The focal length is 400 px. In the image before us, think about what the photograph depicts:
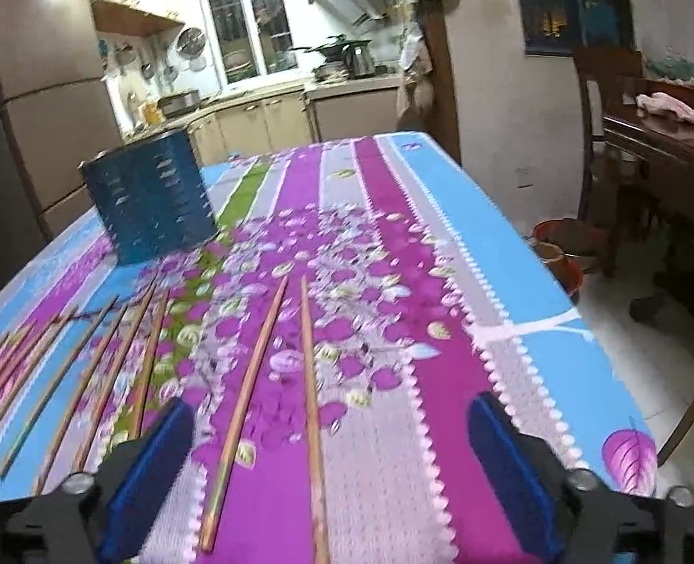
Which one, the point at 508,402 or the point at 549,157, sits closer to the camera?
the point at 508,402

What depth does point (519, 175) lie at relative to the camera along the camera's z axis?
5.420 ft

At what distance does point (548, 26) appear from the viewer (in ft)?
4.393

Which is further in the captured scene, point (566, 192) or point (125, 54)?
point (125, 54)

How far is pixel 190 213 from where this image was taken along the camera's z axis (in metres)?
0.431

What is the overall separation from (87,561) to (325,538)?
13.2 centimetres

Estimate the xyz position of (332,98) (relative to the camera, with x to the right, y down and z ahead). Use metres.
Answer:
(-0.060, -0.851, 1.679)

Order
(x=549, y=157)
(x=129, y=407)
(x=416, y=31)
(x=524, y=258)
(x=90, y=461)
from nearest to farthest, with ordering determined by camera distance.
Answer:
(x=90, y=461) < (x=129, y=407) < (x=524, y=258) < (x=416, y=31) < (x=549, y=157)

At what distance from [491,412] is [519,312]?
7.10 inches

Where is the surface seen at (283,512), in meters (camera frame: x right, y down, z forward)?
(-0.030, 0.112, 0.166)

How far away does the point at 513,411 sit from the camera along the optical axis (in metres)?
0.195

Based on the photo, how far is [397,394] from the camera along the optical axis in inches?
8.70

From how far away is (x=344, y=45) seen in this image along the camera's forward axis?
6.435 ft

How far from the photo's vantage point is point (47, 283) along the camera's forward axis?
468mm

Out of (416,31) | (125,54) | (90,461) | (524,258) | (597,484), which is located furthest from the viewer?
(125,54)

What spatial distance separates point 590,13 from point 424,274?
6.740 ft

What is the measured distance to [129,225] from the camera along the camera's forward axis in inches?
16.60

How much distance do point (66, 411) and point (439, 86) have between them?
165.2cm

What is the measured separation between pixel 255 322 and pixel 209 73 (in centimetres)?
362.0

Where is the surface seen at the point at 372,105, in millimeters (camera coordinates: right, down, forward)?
(123, -823, 1707)

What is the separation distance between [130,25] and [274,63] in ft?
4.681

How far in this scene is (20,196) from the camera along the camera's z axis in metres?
0.815

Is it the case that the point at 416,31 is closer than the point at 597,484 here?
No
